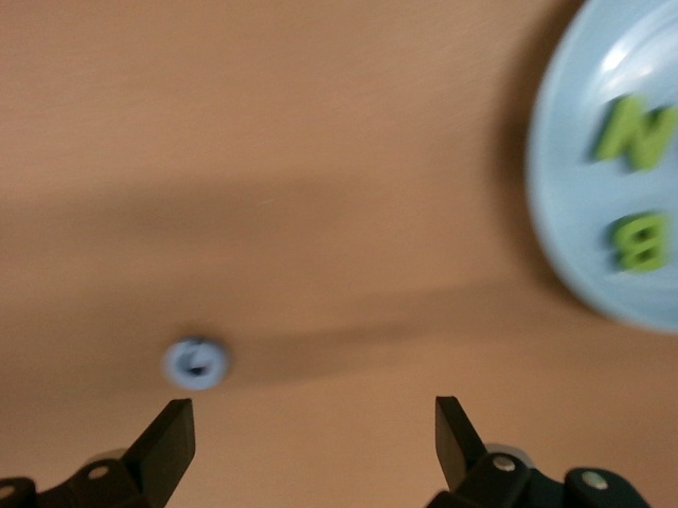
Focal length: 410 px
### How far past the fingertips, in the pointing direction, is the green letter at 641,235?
57 millimeters

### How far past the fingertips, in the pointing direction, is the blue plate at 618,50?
44 millimeters

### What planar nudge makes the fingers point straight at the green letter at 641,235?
170 millimeters right and 64 millimeters up

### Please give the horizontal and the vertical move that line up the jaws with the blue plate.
142 millimeters right and 152 millimeters up

